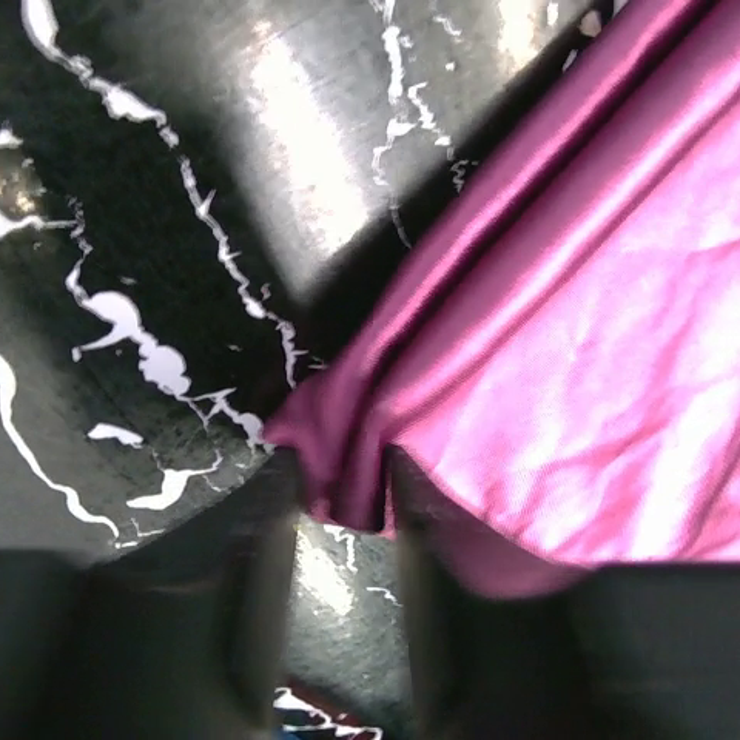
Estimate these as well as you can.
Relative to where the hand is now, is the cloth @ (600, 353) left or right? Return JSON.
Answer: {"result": "right"}
